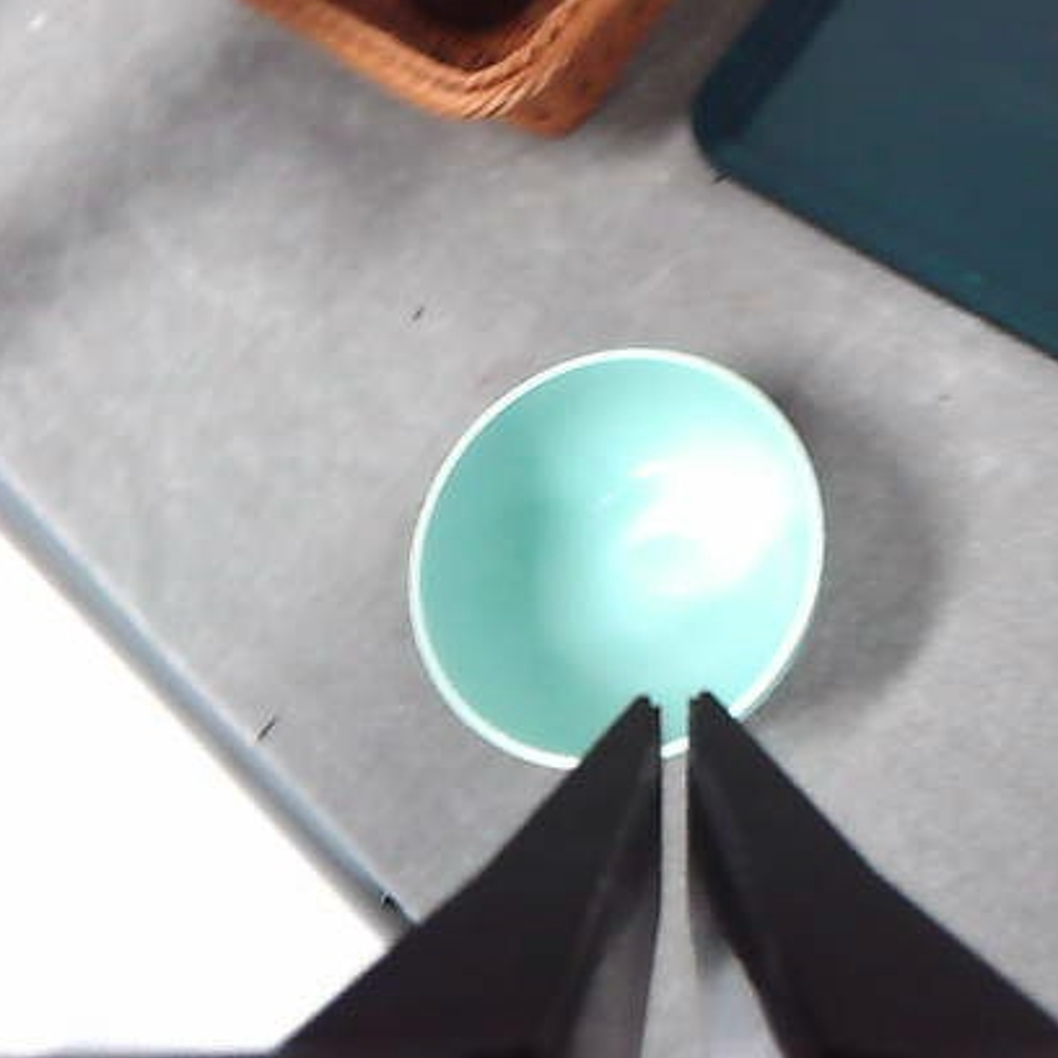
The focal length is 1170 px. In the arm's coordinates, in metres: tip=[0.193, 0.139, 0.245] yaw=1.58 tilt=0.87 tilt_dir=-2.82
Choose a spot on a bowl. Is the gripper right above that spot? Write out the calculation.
Bowl: pixel (621, 548)
Going straight down, the gripper lands at: (947, 906)
Error right in the picture ≈ -0.092 m
Error up in the picture ≈ 0.108 m
Picture right, in the arm's axes = (cos(yaw), sin(yaw)) = (cos(1.58), sin(1.58)) = (-0.009, 1.000)
Picture up, in the arm's axes = (-sin(yaw), cos(yaw)) = (-1.000, -0.009)
Move = error right × picture right + error up × picture up = -0.092 × (-0.009, 1.000) + 0.108 × (-1.000, -0.009) = (-0.107, -0.093) m
Target = tip + move = (0.193, 0.139) + (-0.107, -0.093) = (0.086, 0.046) m
Distance to move = √((-0.107)² + (-0.093)²) = 0.142 m
Lined up (within 0.02 m)? 0.142 ≥ 0.02, so no
